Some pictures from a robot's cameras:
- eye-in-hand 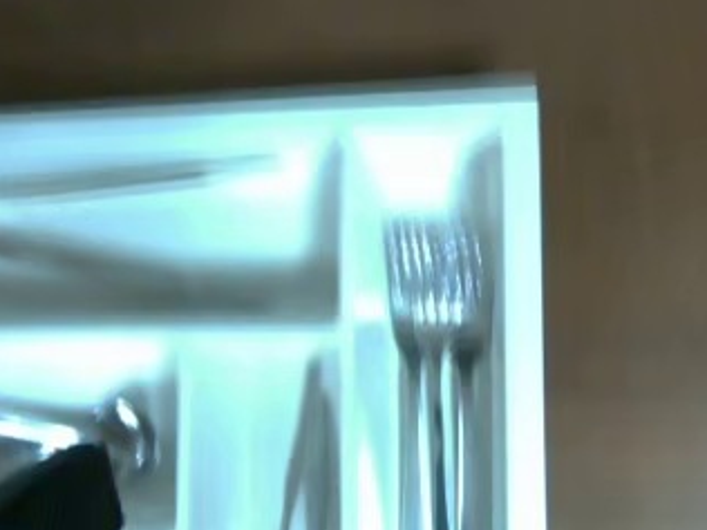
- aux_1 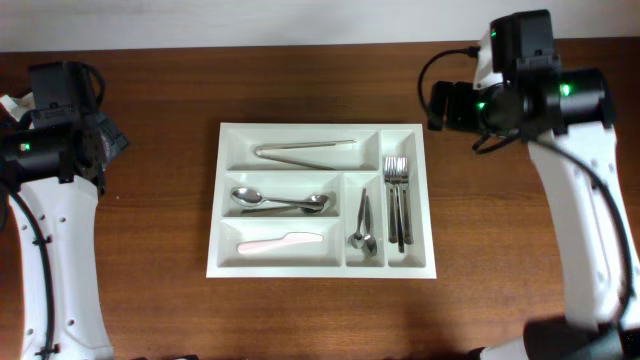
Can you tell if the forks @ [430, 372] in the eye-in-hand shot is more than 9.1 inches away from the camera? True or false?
True
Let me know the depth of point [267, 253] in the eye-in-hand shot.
About 16.3 inches
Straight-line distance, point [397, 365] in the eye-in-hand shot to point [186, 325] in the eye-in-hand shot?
About 4.3 inches
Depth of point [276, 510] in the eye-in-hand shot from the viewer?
About 16.1 inches
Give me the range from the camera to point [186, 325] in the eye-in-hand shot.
About 15.1 inches
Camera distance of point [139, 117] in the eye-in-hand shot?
About 14.8 inches
